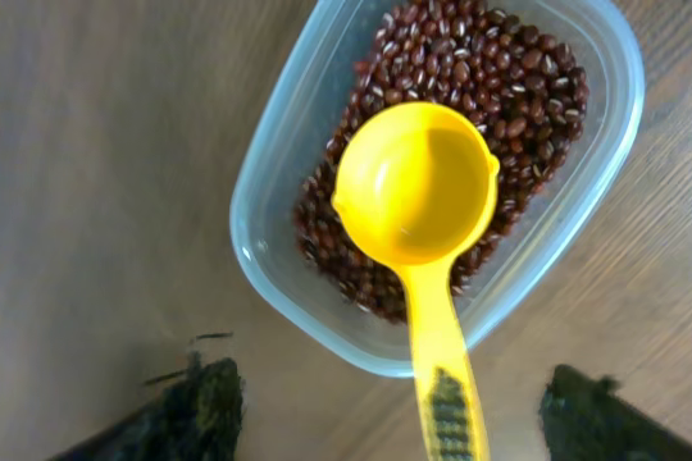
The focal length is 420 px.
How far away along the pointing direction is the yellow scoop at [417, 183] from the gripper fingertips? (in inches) 3.8 inches
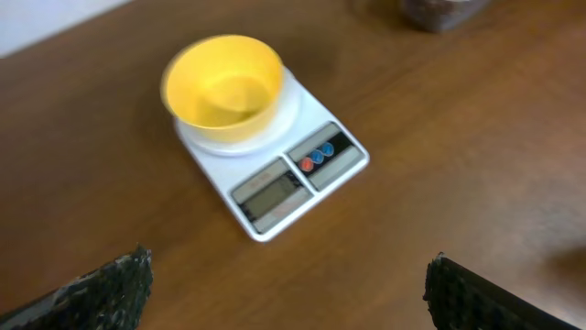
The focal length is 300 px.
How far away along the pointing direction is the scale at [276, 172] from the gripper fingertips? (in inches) 8.3 inches
